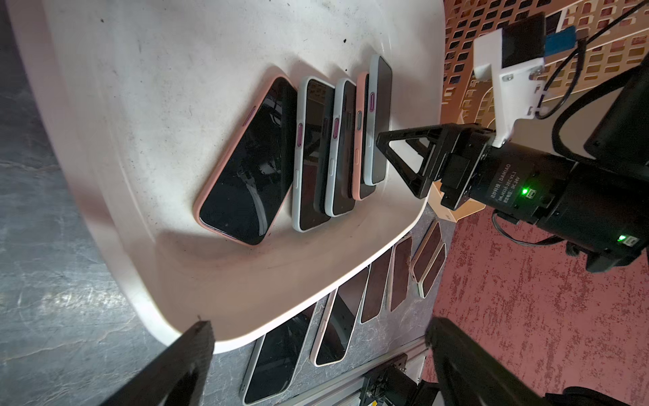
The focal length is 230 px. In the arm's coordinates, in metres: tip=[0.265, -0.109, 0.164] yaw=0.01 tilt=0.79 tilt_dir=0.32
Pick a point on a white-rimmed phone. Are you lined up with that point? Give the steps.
White-rimmed phone: at (377, 114)
Going straight down, the gripper lands at: (205, 231)
Offset right in the picture ≈ 0.192 m
Offset up in the picture ≈ 0.099 m
Picture right, in the arm's axes = (cos(yaw), sin(yaw)) = (cos(0.01), sin(0.01)) = (1.000, 0.010)
Picture up, in the arm's axes = (-sin(yaw), cos(yaw)) = (-0.010, 1.000)
Move = offset right × picture right + offset up × picture up = 0.192 × (1.000, 0.010) + 0.099 × (-0.010, 1.000) = (0.191, 0.101) m
Target = tip + move = (0.265, -0.109) + (0.191, 0.101) = (0.456, -0.008) m
Length of the move = √(0.191² + 0.101²) = 0.216 m
Lined up (within 0.02 m)? 0.216 ≥ 0.02, so no
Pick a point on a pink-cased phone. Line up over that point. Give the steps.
Pink-cased phone: at (217, 171)
Going straight down, the gripper lands at: (205, 231)
Offset right in the picture ≈ 0.013 m
Offset up in the picture ≈ 0.049 m
Picture right, in the arm's axes = (cos(yaw), sin(yaw)) = (cos(0.01), sin(0.01)) = (1.000, 0.010)
Picture up, in the arm's axes = (-sin(yaw), cos(yaw)) = (-0.010, 1.000)
Move = offset right × picture right + offset up × picture up = 0.013 × (1.000, 0.010) + 0.049 × (-0.010, 1.000) = (0.013, 0.049) m
Target = tip + move = (0.265, -0.109) + (0.013, 0.049) = (0.278, -0.060) m
Length of the move = √(0.013² + 0.049²) = 0.051 m
Lined up before moving (within 0.02 m)? 0.051 ≥ 0.02, so no
